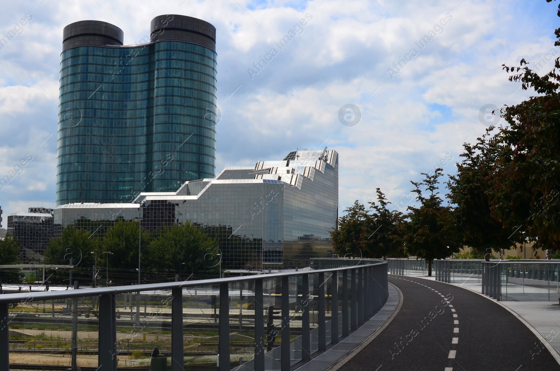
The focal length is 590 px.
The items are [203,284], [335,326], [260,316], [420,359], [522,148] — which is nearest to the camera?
[203,284]

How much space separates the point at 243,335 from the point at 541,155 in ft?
24.3

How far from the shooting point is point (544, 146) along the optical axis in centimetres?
1095

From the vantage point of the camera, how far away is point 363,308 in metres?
13.8

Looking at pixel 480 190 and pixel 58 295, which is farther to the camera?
pixel 480 190

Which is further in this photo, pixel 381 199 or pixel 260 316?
pixel 381 199

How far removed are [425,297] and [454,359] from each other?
14.1 metres

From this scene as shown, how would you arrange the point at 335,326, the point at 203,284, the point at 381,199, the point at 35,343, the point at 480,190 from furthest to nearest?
the point at 381,199
the point at 480,190
the point at 335,326
the point at 203,284
the point at 35,343

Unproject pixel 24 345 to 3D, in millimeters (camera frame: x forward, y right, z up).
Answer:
(3293, -1433, -898)

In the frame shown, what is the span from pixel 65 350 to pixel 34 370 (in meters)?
0.30

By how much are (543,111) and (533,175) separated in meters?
1.66

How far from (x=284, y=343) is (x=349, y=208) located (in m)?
70.7

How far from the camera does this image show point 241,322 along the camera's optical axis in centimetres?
639

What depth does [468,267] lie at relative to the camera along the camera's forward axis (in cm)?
3394

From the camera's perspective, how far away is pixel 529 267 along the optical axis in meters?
21.5

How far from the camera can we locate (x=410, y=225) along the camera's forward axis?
48.7 meters

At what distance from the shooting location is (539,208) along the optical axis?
14.1m

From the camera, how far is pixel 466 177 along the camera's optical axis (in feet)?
103

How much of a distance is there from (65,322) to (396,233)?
211 feet

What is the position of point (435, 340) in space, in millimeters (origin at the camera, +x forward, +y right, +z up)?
(10836, 2879, -2866)

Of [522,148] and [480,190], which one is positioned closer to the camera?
[522,148]

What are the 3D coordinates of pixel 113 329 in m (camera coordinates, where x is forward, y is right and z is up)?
(4.19, -1.19, -1.03)

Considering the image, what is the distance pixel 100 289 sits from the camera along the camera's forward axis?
13.2 feet
